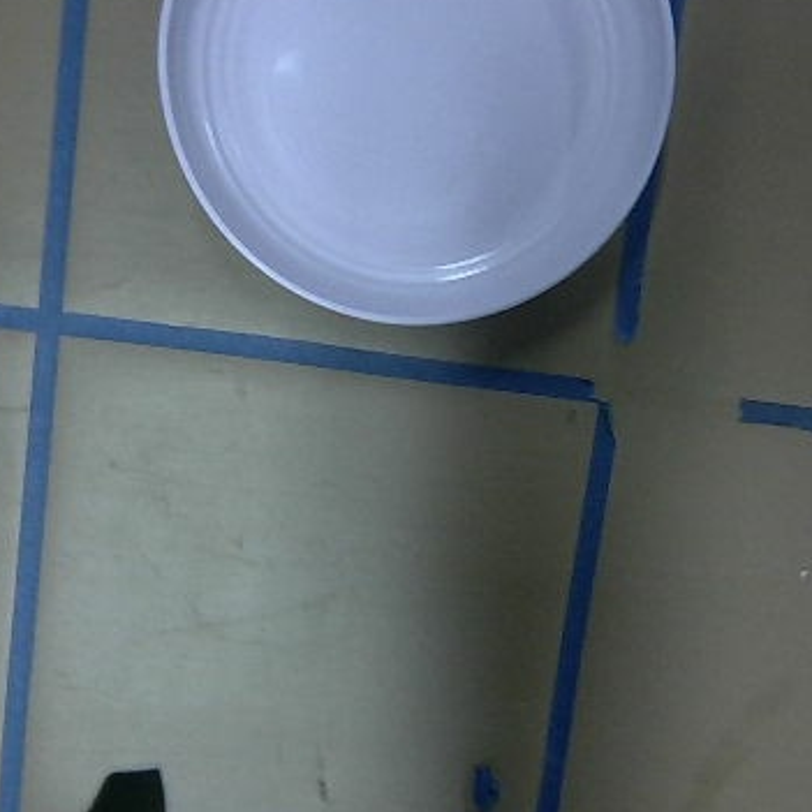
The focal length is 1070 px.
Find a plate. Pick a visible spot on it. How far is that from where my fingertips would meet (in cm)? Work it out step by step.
Where the fingertips would meet: pixel (498, 779), depth ≈ 16.0 cm
Plate: pixel (417, 49), depth ≈ 43.4 cm
Ahead = object depth - fingertip depth = 43.4 - 16.0 = 27.4 cm
Right of the fingertips ≈ -1.3 cm
Down from the fingertips ≈ -19.6 cm
Total distance = √(ahead² + right² + down²) = √(27.4² + (-1.3)² + (-19.6)²) = 33.7 cm
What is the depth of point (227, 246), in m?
0.448
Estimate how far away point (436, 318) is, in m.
0.427
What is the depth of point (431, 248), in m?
0.444
